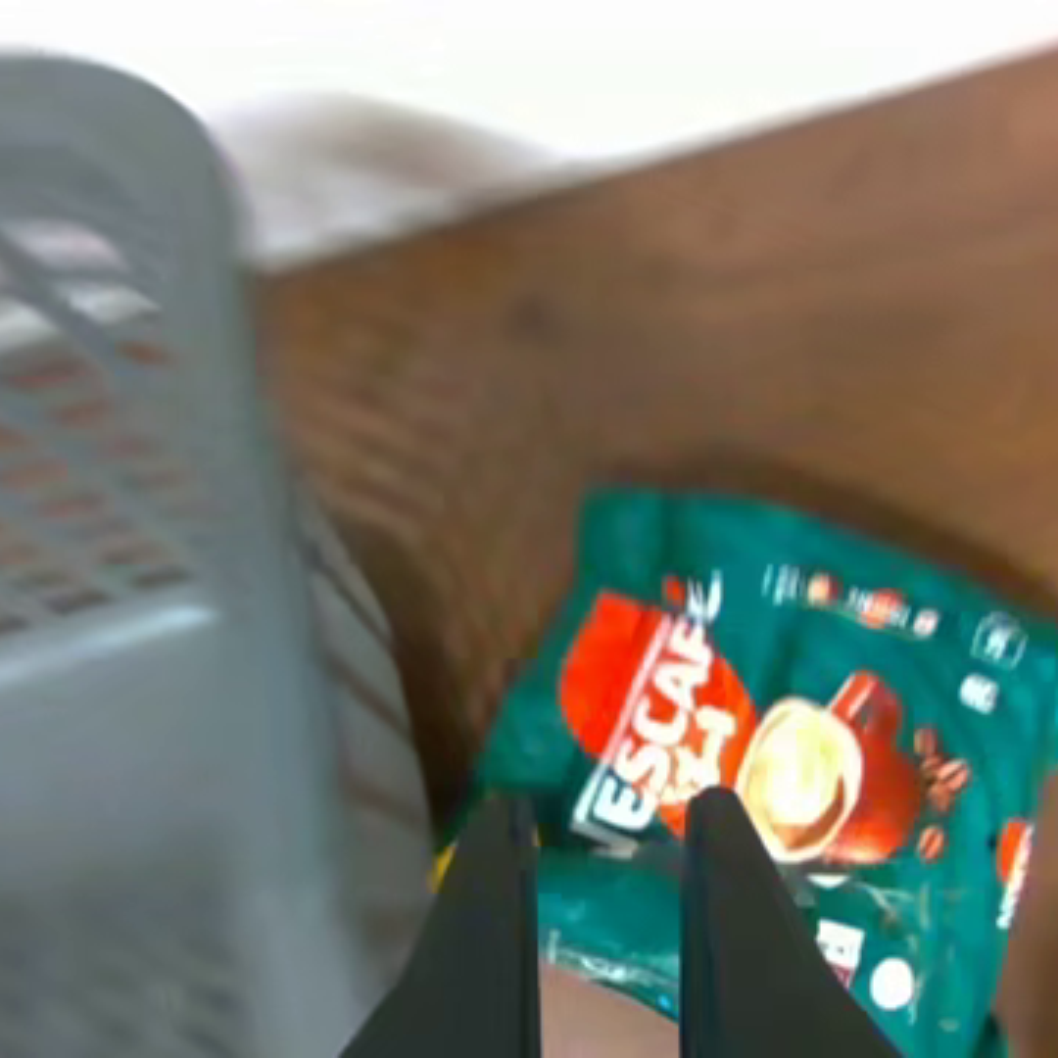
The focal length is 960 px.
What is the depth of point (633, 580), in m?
0.418
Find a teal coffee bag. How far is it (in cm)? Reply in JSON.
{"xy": [771, 662], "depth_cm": 37.3}
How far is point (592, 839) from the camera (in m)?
0.361
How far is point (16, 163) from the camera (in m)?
0.216
